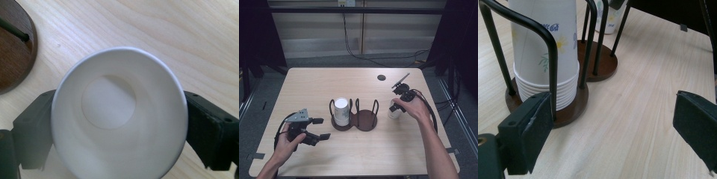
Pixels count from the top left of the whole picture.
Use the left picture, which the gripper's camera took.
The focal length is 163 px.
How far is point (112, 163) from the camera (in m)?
0.09
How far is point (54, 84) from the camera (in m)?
0.16
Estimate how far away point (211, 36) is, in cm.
16.2
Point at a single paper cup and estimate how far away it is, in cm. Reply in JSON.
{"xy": [120, 119], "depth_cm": 15.0}
